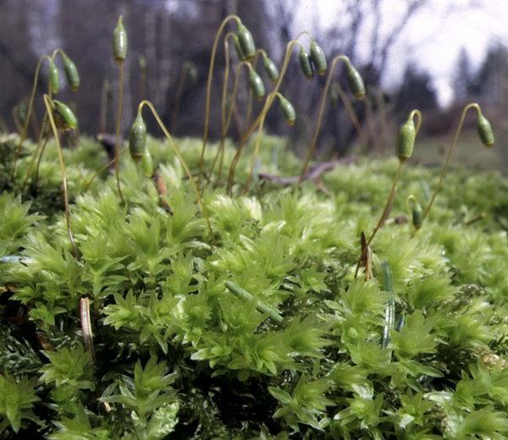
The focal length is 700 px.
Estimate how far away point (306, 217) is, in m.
0.056
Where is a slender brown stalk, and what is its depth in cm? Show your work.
Location: (209, 89)
Edge pixels: (197, 184), (228, 16)
Span in the image = √((228 - 197)² + (184 - 16)²) = 171 px
Actual span ≈ 1.5 cm
Depth = focal length · actual span / span in the image = 700 · 1.5 / 171 = 6.1 cm
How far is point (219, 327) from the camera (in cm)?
4.7
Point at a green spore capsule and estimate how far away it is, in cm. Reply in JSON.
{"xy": [137, 139], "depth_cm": 4.9}
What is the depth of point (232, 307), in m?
0.046
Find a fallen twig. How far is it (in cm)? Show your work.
Location: (309, 173)
Edge pixels: (259, 178), (356, 160)
Span in the image = √((356 - 259)² + (178 - 160)²) = 99 px
Actual span ≈ 1.3 cm
Depth = focal length · actual span / span in the image = 700 · 1.3 / 99 = 9.2 cm
